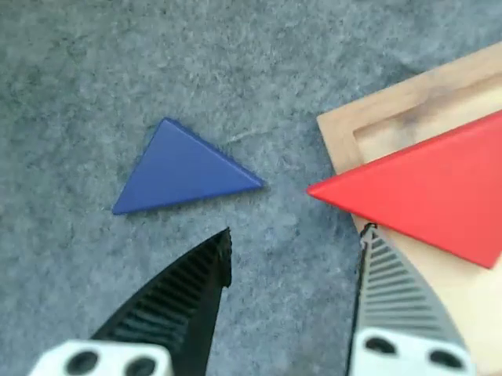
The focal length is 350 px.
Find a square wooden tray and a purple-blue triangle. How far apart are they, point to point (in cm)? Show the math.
Square wooden tray: pixel (453, 94), depth ≈ 11.9 cm
Purple-blue triangle: pixel (180, 168), depth ≈ 13.8 cm
Offset in the image plane ≈ 9.8 cm
Depth offset = 13.8 - 11.9 = 1.9 cm
Total distance = √(offset in the image plane² + depth offset²) = √(9.8² + 1.9²) = 10.0 cm
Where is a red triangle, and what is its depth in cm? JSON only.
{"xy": [434, 191], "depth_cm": 11.5}
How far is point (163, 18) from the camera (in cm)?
14.4
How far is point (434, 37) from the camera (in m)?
0.124
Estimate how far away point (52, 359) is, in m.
0.071
